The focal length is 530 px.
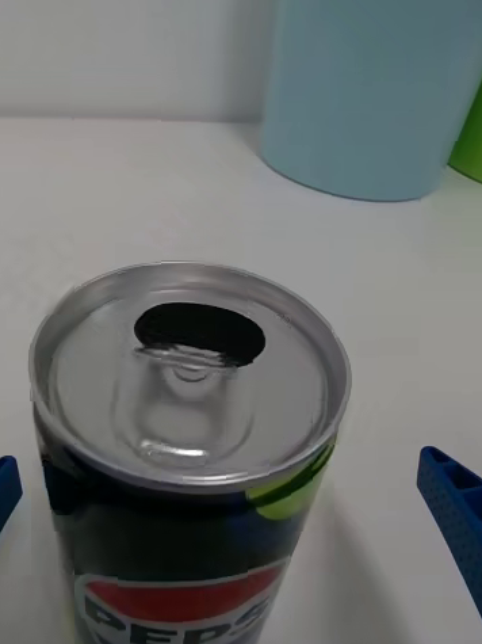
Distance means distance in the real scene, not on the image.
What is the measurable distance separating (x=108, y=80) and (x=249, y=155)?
0.136 m

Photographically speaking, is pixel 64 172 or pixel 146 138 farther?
pixel 146 138

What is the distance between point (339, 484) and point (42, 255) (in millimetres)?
195

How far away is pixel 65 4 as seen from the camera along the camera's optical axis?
0.403 metres

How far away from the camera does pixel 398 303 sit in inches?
11.17

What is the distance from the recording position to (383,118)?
1.186ft

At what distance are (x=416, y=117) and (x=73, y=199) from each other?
0.774ft

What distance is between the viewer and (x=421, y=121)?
1.194ft

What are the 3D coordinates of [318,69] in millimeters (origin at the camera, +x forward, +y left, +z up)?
(357, -52, 170)

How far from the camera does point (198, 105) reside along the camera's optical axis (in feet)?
1.557

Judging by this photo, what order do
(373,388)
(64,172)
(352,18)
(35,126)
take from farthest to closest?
(35,126), (64,172), (352,18), (373,388)

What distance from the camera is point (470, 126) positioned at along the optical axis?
0.442 meters

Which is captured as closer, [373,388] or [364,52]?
[373,388]

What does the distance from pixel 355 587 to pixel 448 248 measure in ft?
0.811

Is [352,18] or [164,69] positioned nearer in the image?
[352,18]

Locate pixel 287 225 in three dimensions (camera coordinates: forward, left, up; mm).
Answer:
(347, -30, 63)

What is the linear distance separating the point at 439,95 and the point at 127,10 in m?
0.249

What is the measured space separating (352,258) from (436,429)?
136 millimetres

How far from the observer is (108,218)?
1.071ft

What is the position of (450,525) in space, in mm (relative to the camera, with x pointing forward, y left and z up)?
(128, -50, -48)

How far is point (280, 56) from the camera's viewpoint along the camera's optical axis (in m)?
0.382

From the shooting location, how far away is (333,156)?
15.09 inches

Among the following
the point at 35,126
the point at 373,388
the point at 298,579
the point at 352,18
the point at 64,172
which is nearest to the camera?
the point at 298,579
